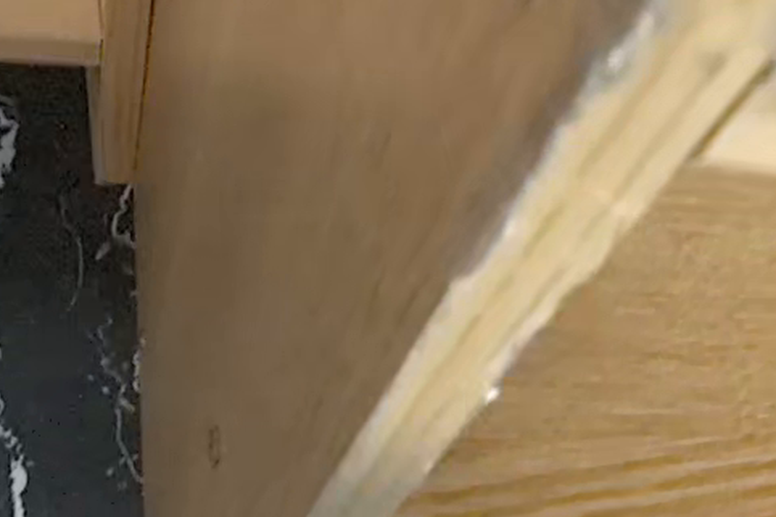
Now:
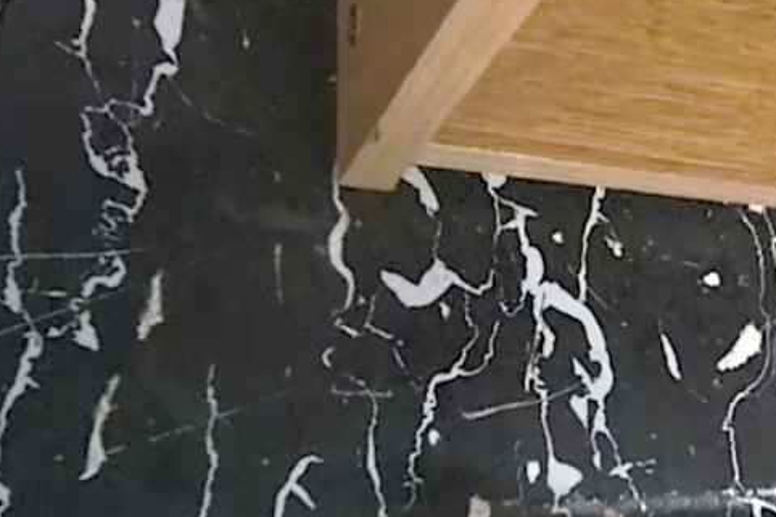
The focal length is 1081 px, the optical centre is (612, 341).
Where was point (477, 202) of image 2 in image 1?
out of view
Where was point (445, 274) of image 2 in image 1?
out of view
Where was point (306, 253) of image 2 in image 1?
out of view
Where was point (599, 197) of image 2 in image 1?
out of view
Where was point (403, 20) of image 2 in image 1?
out of view
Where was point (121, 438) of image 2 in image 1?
out of view
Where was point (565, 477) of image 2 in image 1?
out of view
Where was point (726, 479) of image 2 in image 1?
out of view
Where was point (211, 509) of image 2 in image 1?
out of view
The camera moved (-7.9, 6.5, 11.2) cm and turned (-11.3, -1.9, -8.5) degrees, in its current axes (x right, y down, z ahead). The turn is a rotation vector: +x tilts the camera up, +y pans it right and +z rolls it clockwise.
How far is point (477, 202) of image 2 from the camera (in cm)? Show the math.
Match in image 1: out of view, so can't triangulate
Depth ≈ 24.6 cm
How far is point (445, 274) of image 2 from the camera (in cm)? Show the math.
Match in image 1: out of view, so can't triangulate
Depth ≈ 23.9 cm
